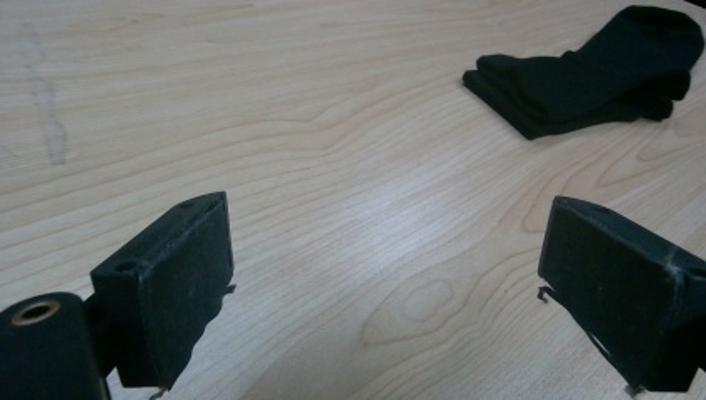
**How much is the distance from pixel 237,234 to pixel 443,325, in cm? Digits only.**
9.0

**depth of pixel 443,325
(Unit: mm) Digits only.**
136

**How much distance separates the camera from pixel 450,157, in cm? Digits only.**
20.3

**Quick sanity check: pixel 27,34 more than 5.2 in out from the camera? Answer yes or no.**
Yes

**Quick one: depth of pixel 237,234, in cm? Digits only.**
15.1

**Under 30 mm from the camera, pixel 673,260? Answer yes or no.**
No

